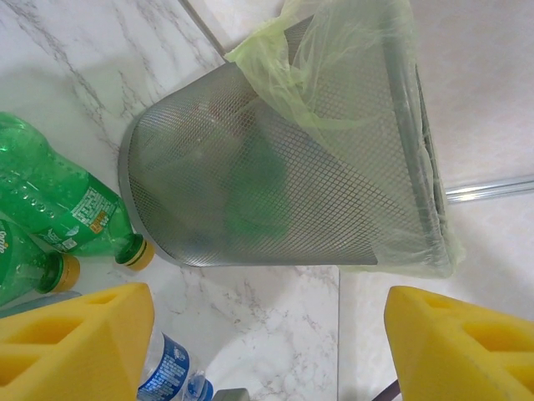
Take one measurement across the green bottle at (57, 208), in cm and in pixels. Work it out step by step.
Physical span ~ 5.8 cm
Endpoints: (36, 235), (87, 171)
Apparent span = sqrt((87 - 36)**2 + (235 - 171)**2) = 82 px
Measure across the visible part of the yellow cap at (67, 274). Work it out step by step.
Physical span ~ 2.6 cm
Endpoints: (63, 291), (73, 256)
Apparent span = sqrt((73 - 63)**2 + (291 - 256)**2) = 36 px
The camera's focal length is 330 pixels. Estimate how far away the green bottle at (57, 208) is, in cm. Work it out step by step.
Depth = focal length * physical span / apparent span = 330 * 5.8 / 82 = 23.3 cm
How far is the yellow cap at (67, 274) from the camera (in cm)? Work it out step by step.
Depth = focal length * physical span / apparent span = 330 * 2.6 / 36 = 23.8 cm
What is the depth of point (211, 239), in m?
0.307
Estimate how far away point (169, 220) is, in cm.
31.6
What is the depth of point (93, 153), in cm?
31.9
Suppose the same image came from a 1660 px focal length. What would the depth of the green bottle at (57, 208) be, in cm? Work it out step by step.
Depth = focal length * physical span / apparent span = 1660 * 5.8 / 82 = 117.4 cm
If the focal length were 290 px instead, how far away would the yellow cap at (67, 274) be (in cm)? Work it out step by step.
Depth = focal length * physical span / apparent span = 290 * 2.6 / 36 = 20.9 cm
